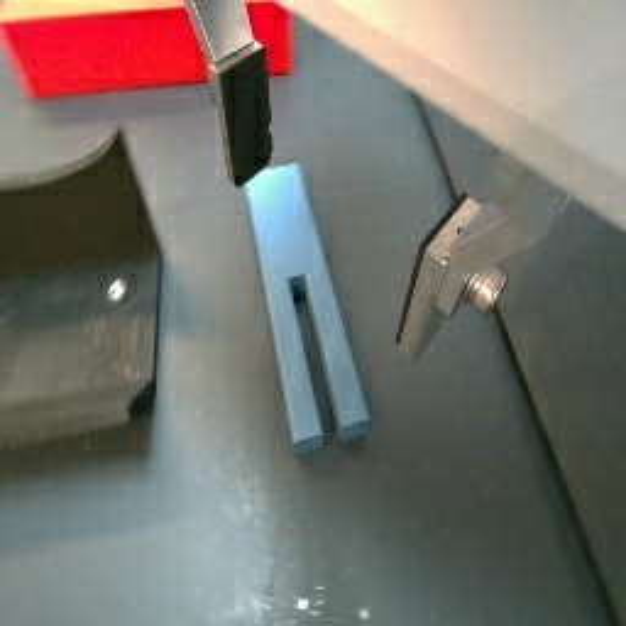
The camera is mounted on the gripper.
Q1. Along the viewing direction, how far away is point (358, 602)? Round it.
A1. It's about 17 cm away.

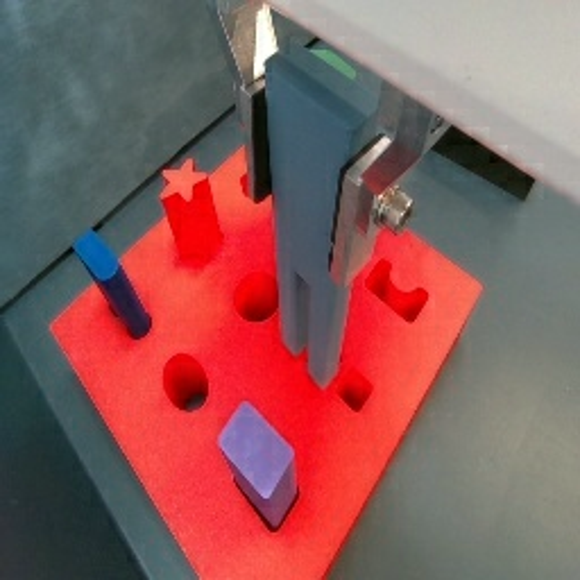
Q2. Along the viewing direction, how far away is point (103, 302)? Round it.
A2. It's about 27 cm away.

